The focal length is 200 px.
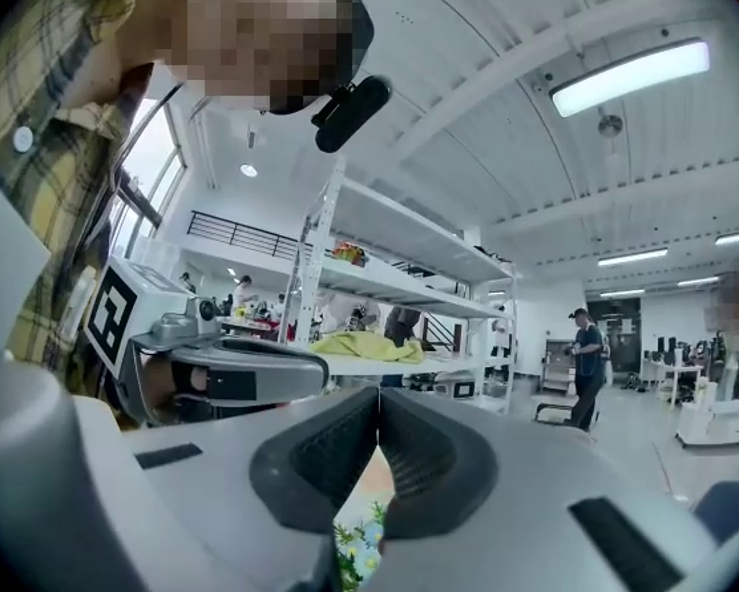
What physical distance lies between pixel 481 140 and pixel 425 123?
0.564 meters

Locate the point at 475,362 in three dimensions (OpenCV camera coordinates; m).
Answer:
(0.773, 0.493, 1.337)

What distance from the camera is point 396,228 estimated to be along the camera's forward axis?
1320mm

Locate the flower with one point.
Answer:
(360, 548)

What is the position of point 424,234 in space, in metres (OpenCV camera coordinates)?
(0.384, -0.427, 1.335)

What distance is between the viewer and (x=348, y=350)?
3.627ft

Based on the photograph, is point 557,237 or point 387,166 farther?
point 557,237

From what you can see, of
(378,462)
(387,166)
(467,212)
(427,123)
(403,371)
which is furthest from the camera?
(467,212)

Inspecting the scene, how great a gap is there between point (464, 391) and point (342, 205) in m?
1.847

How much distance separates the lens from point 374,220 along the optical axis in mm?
1258

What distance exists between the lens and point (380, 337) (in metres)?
1.163

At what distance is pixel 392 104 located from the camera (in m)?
1.260

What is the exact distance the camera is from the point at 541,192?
1.744 meters

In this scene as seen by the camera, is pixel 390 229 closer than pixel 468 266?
Yes

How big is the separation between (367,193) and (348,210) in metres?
0.227

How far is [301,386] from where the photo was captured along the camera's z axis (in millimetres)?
114

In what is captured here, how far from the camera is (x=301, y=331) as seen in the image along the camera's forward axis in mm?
762

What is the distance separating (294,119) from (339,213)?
3.447ft
